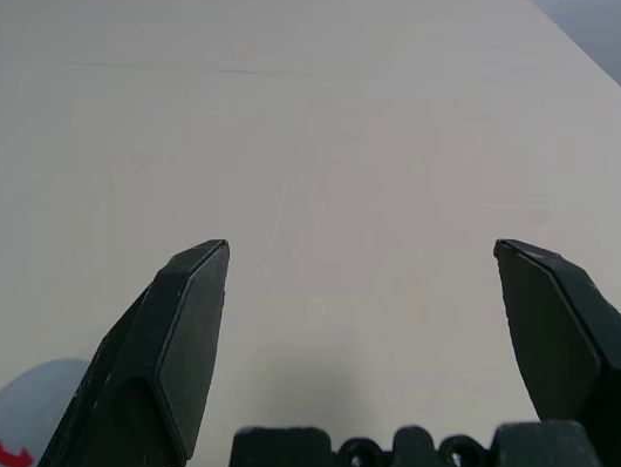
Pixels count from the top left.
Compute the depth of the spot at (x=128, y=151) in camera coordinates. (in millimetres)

330

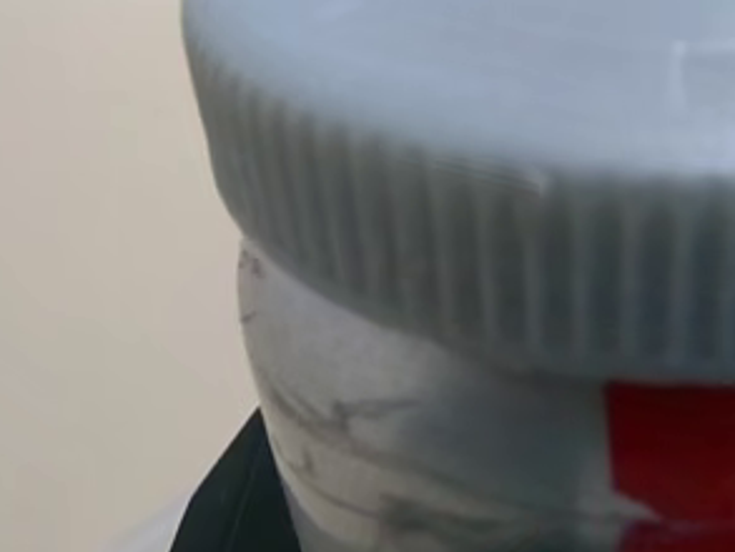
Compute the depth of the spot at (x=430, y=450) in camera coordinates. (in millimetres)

62

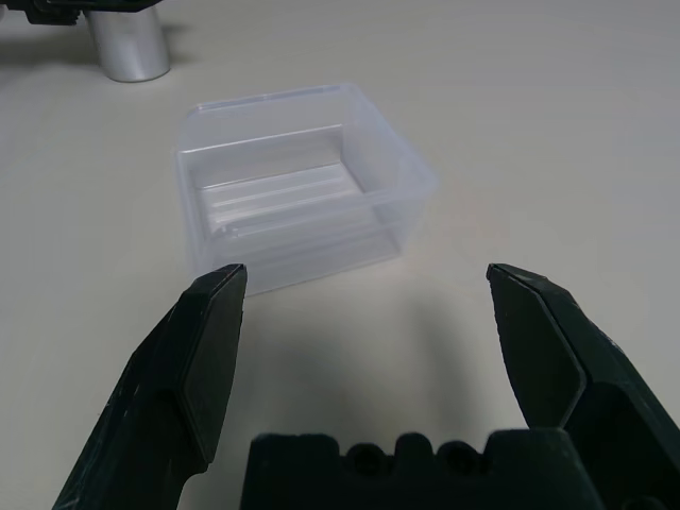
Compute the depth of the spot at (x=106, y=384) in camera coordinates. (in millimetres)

157

